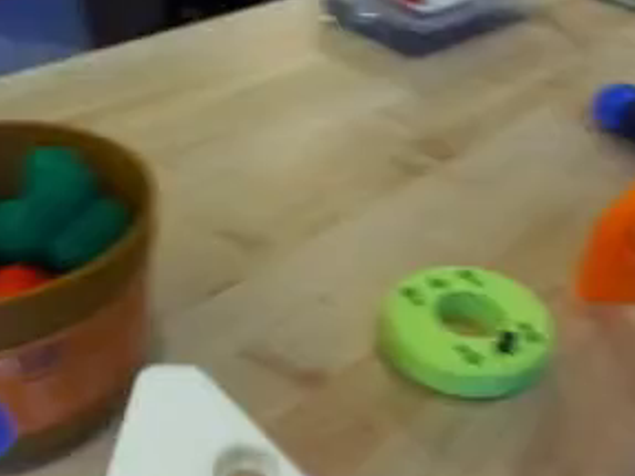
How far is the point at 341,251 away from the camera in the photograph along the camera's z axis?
0.488 m

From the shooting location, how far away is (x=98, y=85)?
0.648 meters

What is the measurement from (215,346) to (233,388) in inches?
1.25

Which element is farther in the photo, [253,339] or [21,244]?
[253,339]

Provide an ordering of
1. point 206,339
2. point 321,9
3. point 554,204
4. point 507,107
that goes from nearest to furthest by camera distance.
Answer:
point 206,339
point 554,204
point 507,107
point 321,9

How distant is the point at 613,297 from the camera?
463 millimetres

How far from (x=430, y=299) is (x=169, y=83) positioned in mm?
336

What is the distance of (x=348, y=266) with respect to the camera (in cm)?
47.6

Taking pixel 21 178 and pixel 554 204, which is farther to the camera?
pixel 554 204

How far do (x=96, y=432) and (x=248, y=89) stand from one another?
36.7cm

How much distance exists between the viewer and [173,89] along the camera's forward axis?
2.135ft

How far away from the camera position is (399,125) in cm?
63.3

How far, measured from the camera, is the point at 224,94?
0.654 meters

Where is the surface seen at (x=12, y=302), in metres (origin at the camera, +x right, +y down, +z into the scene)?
(-0.106, 0.023, 0.283)

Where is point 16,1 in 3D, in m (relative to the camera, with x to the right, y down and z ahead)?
(-0.564, -0.443, 1.561)

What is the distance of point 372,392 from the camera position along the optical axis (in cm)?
39.2

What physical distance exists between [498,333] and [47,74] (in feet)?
1.415

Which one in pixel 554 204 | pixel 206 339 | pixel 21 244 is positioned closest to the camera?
pixel 21 244

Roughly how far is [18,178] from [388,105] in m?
0.342

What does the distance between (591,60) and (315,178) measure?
36.5cm

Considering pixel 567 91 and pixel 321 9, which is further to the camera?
pixel 321 9

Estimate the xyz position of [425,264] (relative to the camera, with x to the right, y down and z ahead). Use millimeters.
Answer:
(66, 16, 484)

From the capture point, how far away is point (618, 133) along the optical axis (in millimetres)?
645
